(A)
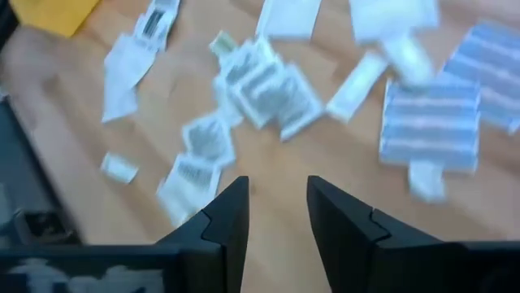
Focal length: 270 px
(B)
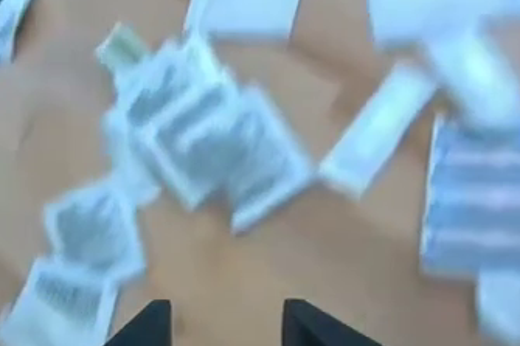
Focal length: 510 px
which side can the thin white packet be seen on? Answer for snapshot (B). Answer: Right.
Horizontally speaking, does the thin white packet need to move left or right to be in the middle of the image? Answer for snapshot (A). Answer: Left.
